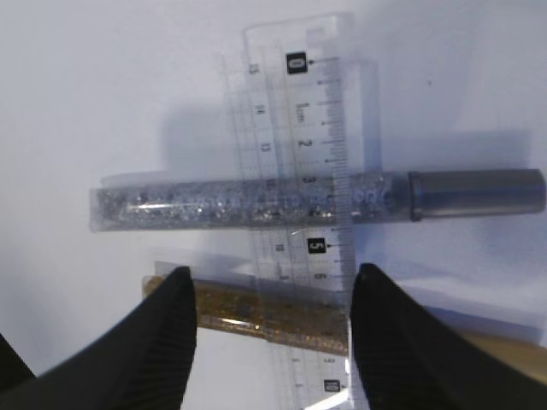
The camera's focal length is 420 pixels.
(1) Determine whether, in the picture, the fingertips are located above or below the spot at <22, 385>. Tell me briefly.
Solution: In the picture, the fingertips are above the spot at <22, 385>.
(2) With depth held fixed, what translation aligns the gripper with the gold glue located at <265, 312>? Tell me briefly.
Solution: The move is 0.2 centimetres left and 2.2 centimetres down.
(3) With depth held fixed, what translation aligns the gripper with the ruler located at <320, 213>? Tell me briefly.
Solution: The move is 1.5 centimetres right and 1.6 centimetres up.
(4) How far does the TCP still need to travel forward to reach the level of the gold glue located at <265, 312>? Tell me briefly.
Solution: About 1.0 centimetres.
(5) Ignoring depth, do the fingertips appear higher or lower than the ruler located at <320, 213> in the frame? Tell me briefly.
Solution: The fingertips are lower in the frame.
